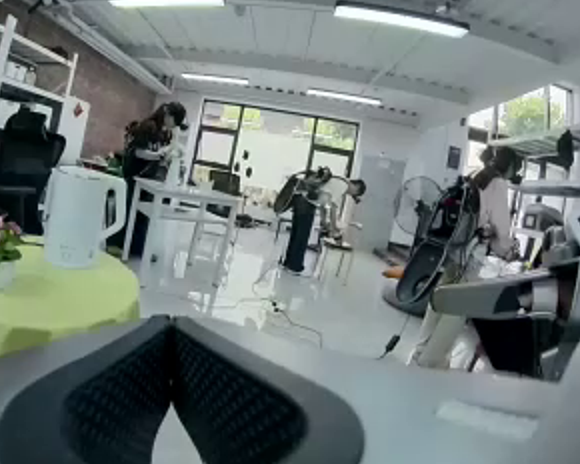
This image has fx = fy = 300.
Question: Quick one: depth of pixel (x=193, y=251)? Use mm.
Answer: approximately 2783 mm

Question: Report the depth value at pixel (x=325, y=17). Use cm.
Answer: approximately 286.8 cm

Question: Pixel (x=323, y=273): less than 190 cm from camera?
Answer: no

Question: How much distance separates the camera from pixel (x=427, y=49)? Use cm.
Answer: approximately 327.9 cm

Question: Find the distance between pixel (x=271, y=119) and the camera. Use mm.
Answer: approximately 4664 mm

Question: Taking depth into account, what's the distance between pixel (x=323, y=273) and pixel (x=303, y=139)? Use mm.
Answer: approximately 2159 mm

